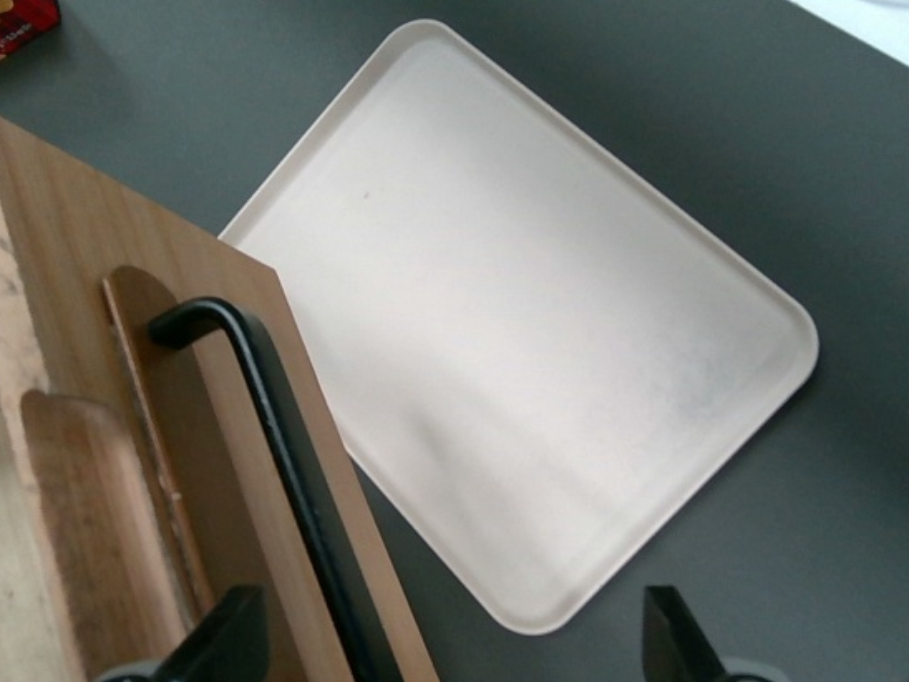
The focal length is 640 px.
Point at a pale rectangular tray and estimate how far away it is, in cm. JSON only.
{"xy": [543, 352], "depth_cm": 42.7}
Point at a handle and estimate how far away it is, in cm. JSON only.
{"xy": [201, 317], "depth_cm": 19.9}
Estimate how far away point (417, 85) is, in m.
0.474
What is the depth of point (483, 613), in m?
0.421
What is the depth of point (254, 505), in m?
0.204
